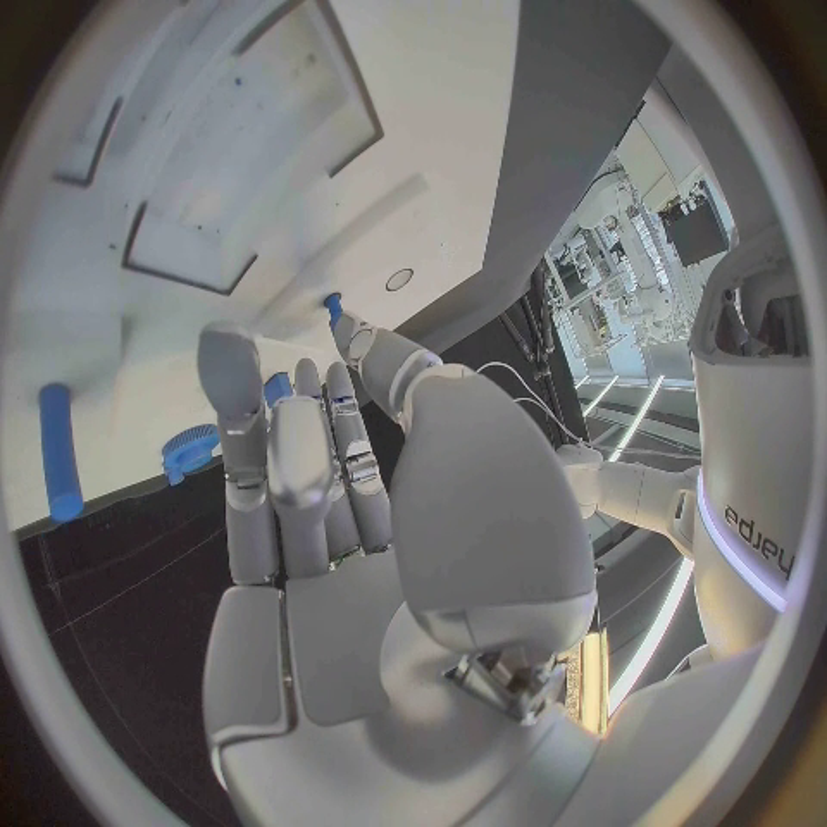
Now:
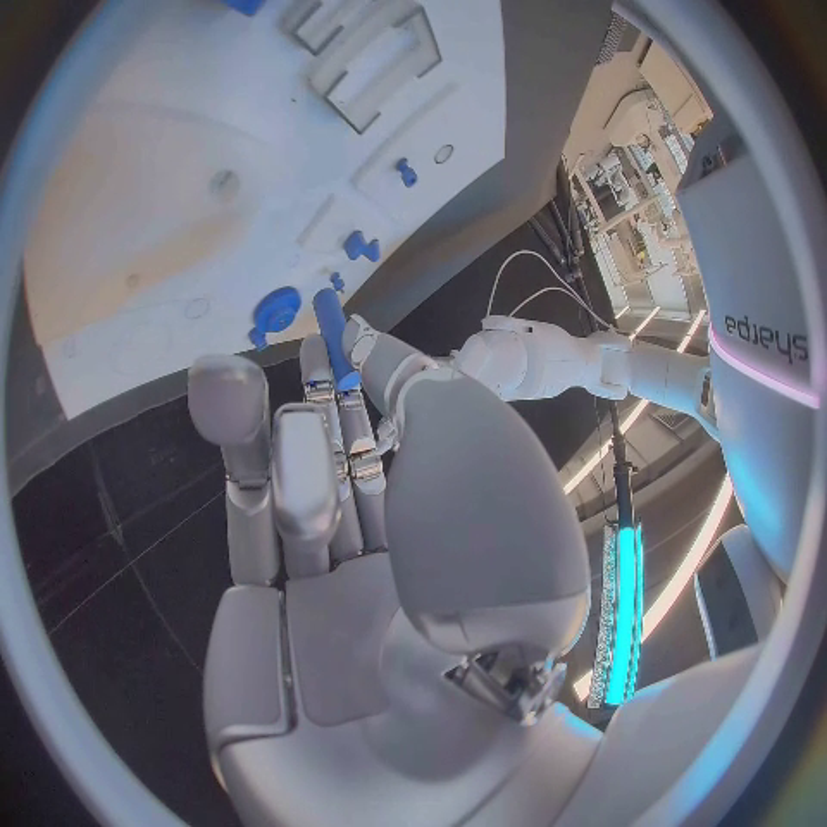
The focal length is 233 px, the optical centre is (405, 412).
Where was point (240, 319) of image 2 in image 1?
[149, 459]
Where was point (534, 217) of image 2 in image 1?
[506, 313]
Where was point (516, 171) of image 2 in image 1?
[493, 279]
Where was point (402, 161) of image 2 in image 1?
[331, 296]
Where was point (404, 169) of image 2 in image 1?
[332, 306]
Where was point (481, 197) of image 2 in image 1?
[450, 308]
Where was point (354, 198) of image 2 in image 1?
[267, 344]
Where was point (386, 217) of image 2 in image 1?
[323, 350]
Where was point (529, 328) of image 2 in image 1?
hidden
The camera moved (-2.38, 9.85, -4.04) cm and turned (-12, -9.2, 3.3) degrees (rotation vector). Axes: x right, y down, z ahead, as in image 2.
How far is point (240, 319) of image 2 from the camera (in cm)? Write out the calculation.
Same point in image 1: (149, 459)
Lens distortion: too large to triangulate
Depth ≈ 21.7 cm
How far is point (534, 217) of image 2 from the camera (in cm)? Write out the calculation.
Same point in image 1: (506, 313)
Lens distortion: too large to triangulate
Depth ≈ 55.6 cm
